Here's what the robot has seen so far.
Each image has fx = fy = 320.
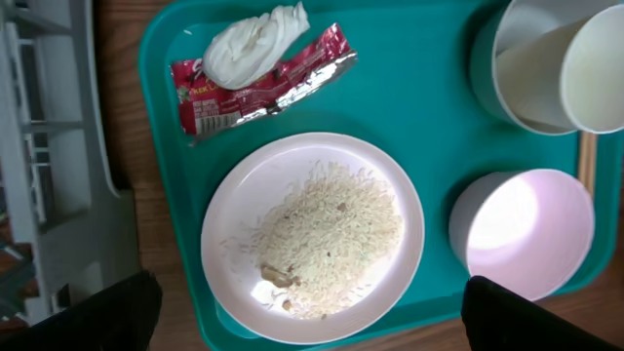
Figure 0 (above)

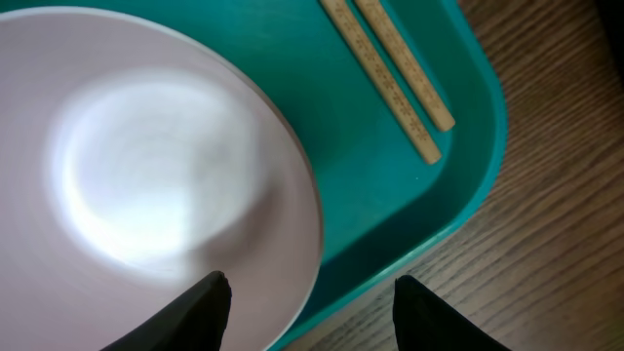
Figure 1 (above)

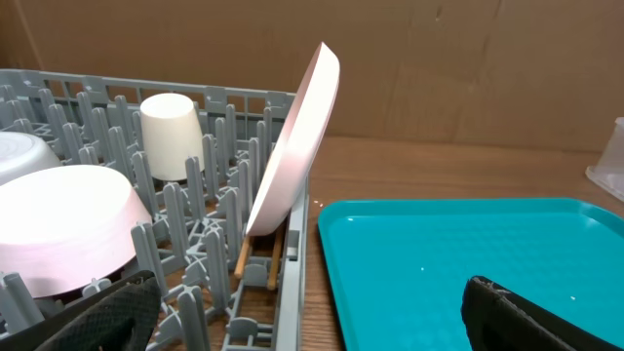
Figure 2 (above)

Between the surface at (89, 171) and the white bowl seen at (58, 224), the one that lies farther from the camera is the surface at (89, 171).
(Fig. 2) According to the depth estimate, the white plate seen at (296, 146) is 0.213 m from the camera.
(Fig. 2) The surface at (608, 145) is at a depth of 0.523 m.
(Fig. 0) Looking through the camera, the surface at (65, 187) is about 0.189 m away.
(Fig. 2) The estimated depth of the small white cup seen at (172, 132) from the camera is 0.349 m.
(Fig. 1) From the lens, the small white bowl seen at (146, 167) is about 0.130 m away.
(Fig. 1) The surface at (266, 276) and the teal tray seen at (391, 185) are 0.066 m apart.
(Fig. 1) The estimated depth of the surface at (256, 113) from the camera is 0.122 m.
